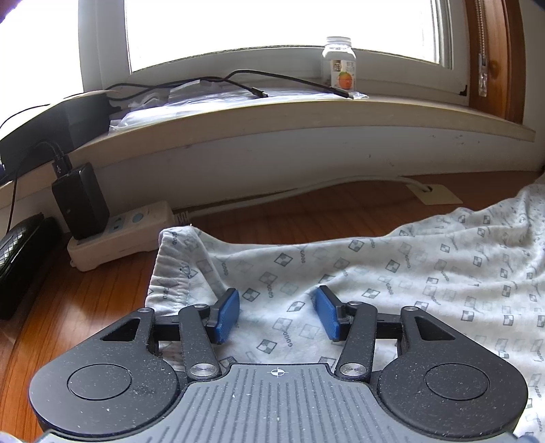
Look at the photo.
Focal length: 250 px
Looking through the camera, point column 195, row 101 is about 25.9 cm away.
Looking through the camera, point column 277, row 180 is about 31.0 cm away.
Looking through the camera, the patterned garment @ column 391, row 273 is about 16.7 cm away.
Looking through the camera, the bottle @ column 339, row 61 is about 28.1 cm away.
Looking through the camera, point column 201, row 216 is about 27.6 cm away.
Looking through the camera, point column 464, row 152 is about 34.2 cm away.
